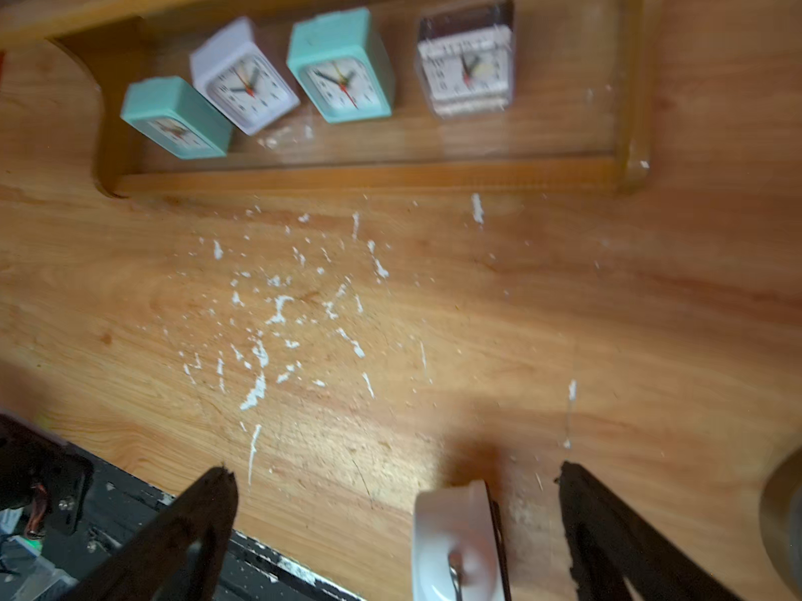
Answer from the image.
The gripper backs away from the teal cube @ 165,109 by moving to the right.
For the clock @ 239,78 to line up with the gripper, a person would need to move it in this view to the right.
